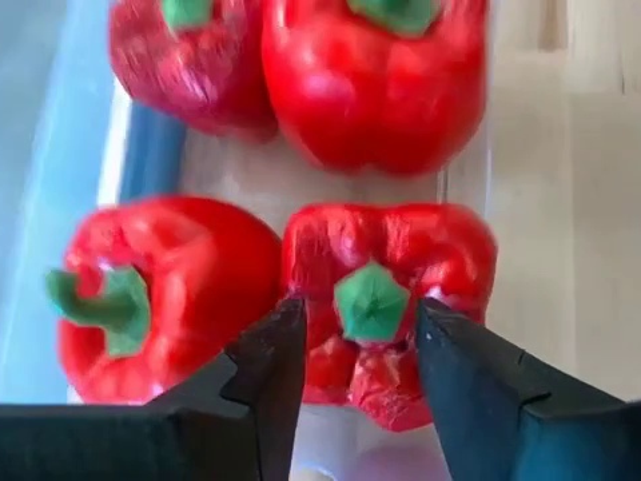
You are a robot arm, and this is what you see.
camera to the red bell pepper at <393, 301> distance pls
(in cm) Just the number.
10.6
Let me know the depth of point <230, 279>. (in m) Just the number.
0.116
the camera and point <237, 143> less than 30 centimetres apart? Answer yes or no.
Yes
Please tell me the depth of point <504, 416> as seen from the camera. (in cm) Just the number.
6.3
